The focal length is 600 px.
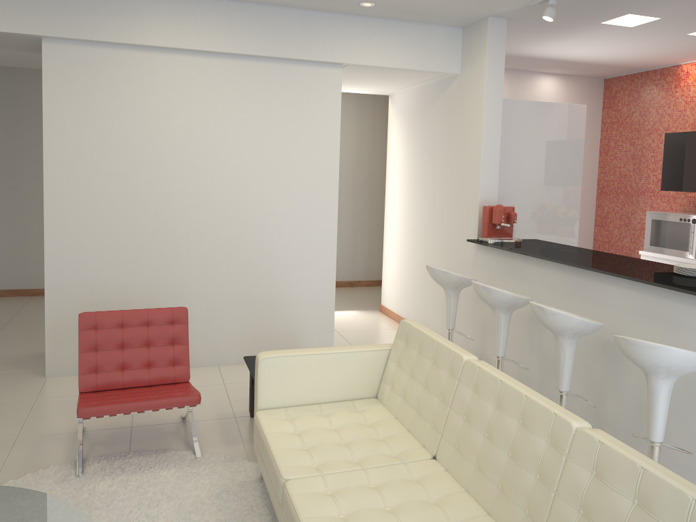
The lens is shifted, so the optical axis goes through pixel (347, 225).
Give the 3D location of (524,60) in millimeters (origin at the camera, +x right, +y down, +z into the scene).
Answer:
(2131, -1989, 7269)

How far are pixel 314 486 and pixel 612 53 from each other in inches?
235

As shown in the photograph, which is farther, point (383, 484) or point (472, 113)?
point (472, 113)

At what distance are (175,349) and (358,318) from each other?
3.57 m

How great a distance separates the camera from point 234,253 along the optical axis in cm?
538

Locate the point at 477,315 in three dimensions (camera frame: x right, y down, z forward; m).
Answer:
(1.18, 0.82, 5.48)

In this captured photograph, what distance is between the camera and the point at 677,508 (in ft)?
5.48

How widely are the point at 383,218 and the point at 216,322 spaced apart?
4.56 metres

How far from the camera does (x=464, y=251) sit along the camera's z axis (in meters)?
5.71

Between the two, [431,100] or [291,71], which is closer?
[291,71]

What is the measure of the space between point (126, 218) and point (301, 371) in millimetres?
2471

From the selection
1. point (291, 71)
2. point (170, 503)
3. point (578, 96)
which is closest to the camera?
point (170, 503)

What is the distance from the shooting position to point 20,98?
7.79 m

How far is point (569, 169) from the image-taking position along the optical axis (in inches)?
233

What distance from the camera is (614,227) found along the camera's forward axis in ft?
26.7

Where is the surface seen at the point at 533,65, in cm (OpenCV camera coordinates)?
(233, -201, 756)

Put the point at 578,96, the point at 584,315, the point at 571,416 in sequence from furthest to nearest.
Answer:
the point at 578,96 → the point at 584,315 → the point at 571,416

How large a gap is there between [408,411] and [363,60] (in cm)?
340

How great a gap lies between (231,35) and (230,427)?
3.16 meters

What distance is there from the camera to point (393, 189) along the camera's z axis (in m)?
7.40

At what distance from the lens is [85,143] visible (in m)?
4.93

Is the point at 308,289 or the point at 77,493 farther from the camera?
the point at 308,289

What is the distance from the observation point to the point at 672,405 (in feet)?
11.2
